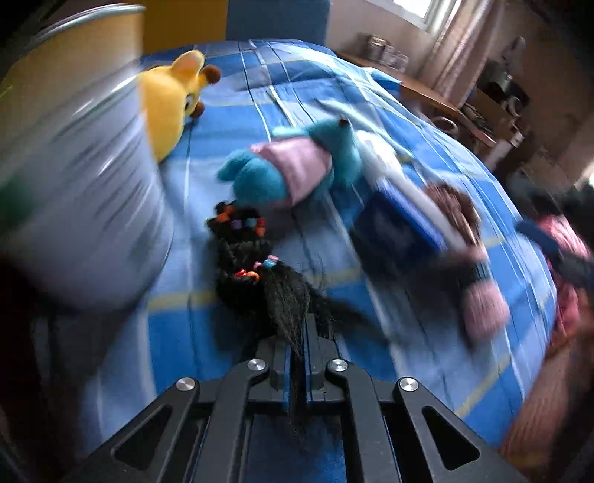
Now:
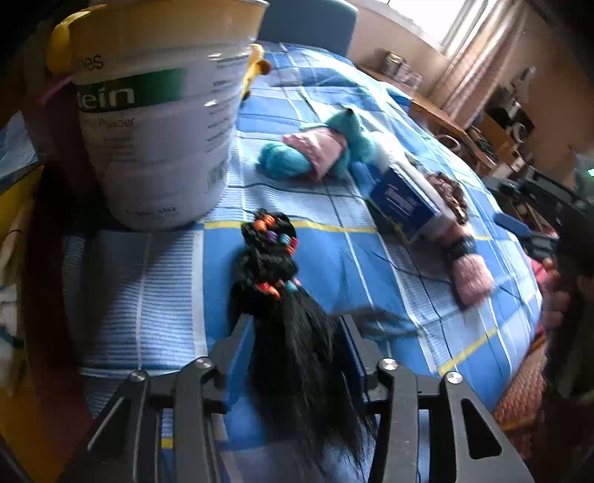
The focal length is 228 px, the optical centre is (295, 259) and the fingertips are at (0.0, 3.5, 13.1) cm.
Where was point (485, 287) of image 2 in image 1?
[498, 318]
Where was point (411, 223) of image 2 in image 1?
[408, 256]
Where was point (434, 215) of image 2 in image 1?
[437, 247]
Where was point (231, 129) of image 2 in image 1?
[146, 181]
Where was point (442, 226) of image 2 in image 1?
[448, 256]
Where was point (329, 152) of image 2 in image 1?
[307, 170]
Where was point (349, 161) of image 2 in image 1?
[332, 180]
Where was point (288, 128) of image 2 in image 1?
[250, 144]
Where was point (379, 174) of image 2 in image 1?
[368, 190]
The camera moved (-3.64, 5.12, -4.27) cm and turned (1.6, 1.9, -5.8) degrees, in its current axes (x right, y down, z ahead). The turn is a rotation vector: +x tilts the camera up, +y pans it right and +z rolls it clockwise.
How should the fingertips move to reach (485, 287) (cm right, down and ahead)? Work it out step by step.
Match in image 1: (498, 318)
Lens distortion: too large to triangulate
Estimated depth ≈ 19.3 cm
Right of the camera ≈ 21.8 cm
Down from the camera ≈ 3.1 cm
From the fingertips = (right, down, depth) − fingertips = (21.8, 3.1, 19.3) − (0.0, 3.5, 13.1) = (21.8, -0.4, 6.2) cm
Between the fingers? no
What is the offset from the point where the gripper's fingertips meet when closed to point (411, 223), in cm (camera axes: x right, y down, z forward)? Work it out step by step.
Match in image 1: (408, 256)
Lens distortion: too large to triangulate
Estimated depth ≈ 21.3 cm
Right of the camera ≈ 12.1 cm
Down from the camera ≈ -3.8 cm
From the fingertips = (right, down, depth) − fingertips = (12.1, -3.8, 21.3) − (0.0, 3.5, 13.1) = (12.1, -7.3, 8.2) cm
Between the fingers? no
